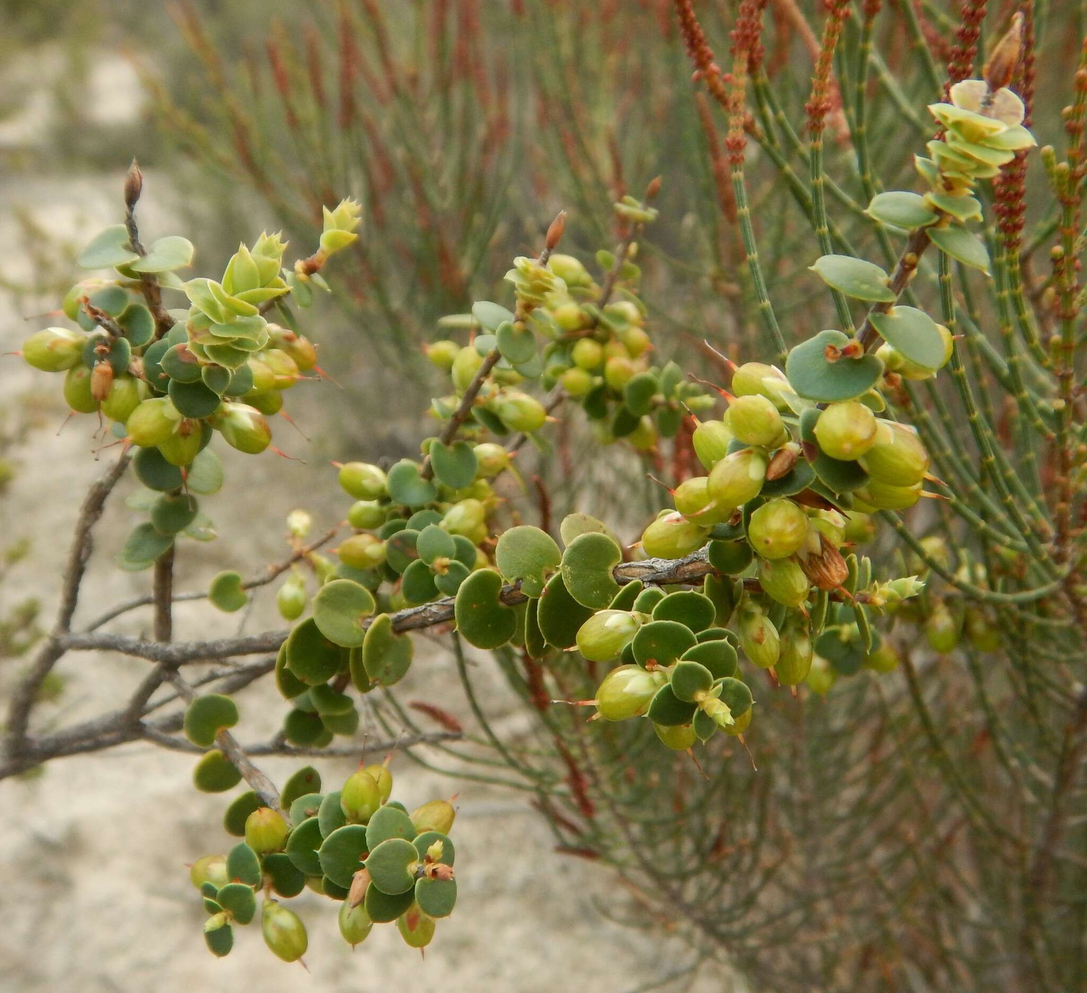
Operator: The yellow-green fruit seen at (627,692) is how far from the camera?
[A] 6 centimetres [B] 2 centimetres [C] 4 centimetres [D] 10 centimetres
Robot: D
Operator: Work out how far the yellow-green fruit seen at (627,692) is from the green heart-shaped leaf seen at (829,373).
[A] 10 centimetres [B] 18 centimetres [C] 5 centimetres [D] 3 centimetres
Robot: D
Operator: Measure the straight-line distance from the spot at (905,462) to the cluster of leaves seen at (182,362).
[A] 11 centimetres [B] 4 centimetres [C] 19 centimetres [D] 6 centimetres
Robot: D
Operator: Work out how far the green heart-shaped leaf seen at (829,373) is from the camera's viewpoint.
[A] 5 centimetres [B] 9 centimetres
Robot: B
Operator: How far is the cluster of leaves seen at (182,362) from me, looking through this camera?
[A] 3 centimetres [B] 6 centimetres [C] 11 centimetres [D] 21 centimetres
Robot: C
